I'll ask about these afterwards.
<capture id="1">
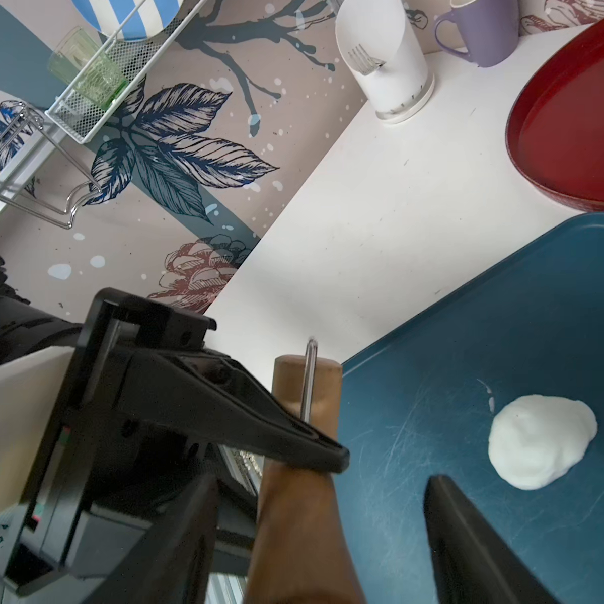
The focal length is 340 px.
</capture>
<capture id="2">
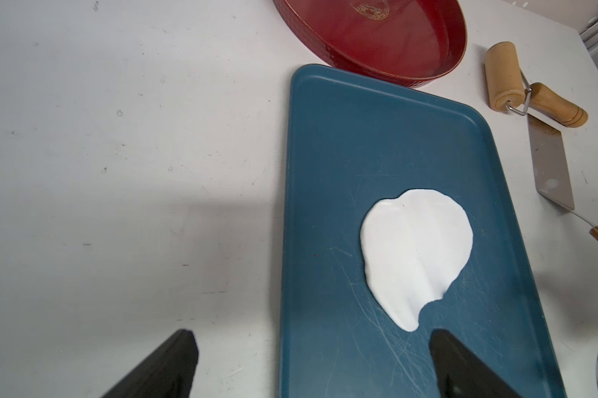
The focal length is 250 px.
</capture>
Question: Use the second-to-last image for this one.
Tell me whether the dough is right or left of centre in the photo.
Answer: Right

